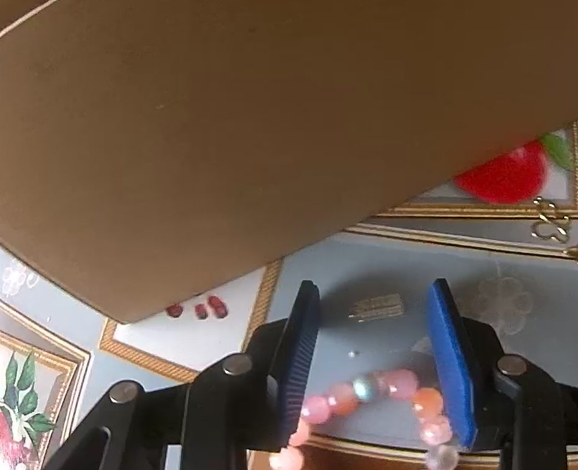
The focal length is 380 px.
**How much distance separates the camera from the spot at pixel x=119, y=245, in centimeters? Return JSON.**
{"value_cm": 9.6}

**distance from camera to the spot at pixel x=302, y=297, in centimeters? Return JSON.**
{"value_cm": 10.9}

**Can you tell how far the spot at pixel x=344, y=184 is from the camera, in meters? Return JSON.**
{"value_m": 0.110}

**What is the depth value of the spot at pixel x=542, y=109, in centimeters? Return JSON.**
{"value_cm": 11.5}

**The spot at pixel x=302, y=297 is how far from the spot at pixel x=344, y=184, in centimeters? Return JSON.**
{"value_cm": 3.5}

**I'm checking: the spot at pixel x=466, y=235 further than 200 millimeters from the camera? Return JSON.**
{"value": false}

